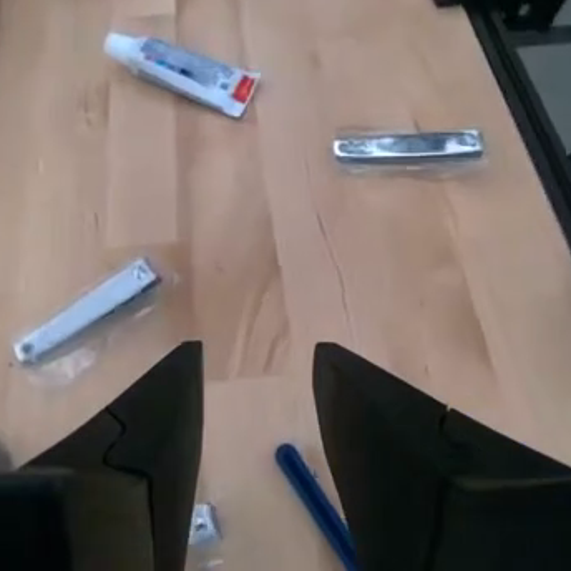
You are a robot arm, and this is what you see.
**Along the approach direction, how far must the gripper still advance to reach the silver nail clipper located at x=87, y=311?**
Approximately 15.1 centimeters

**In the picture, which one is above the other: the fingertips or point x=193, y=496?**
The fingertips

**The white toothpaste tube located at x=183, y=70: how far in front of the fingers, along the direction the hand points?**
Approximately 26.6 centimeters

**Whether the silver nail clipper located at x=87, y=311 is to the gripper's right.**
Nope

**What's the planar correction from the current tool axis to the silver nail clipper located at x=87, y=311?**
7.3 centimeters left, 5.3 centimeters down

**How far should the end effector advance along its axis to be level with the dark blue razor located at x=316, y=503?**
Approximately 8.4 centimeters

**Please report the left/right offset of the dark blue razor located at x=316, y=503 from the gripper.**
3.4 centimeters right

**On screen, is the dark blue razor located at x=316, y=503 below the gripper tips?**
Yep

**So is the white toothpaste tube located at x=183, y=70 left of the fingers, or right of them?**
Left

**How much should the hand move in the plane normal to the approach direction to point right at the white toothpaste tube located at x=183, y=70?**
2.9 centimeters left, 6.3 centimeters up

